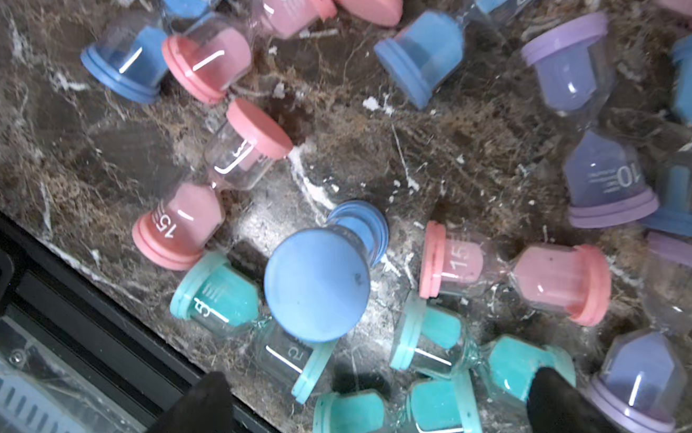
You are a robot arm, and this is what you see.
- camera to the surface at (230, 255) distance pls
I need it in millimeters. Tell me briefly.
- Around 264 mm.
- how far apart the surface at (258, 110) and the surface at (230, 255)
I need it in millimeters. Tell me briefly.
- About 99 mm.
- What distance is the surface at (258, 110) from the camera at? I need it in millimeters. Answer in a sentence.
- I'd estimate 227 mm.
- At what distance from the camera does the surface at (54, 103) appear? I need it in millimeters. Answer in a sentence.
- Its depth is about 275 mm.
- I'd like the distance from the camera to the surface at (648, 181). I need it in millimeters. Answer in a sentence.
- It's roughly 201 mm from the lens.
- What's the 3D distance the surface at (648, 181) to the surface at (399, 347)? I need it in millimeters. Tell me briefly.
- About 179 mm, straight-line.
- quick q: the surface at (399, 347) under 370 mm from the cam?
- yes
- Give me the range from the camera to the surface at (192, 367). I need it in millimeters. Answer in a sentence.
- I'd estimate 283 mm.
